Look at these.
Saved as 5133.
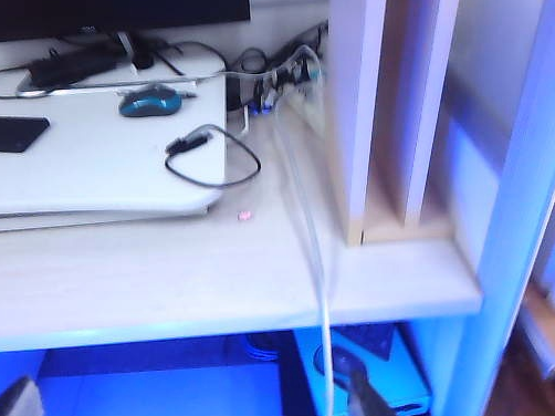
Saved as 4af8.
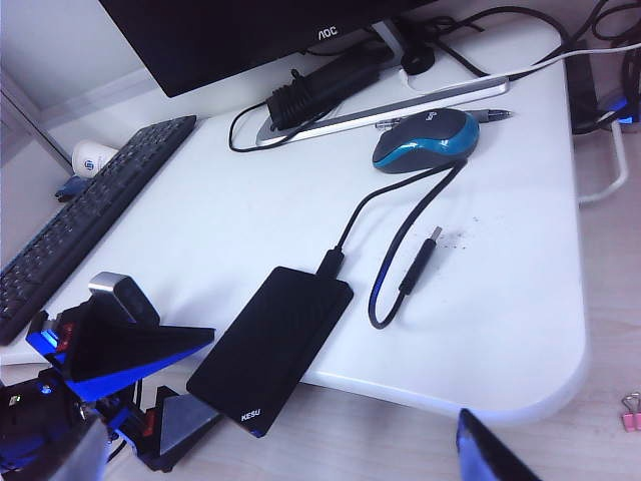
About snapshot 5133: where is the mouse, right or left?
left
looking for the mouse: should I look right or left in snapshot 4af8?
right
